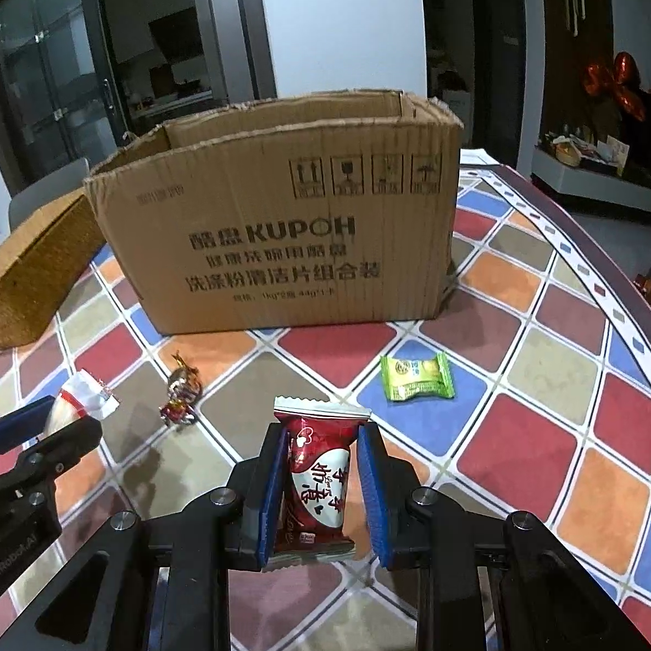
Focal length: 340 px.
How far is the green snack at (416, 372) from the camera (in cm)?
21.8
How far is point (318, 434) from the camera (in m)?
0.110
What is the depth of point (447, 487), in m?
0.166
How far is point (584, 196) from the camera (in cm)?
159.7
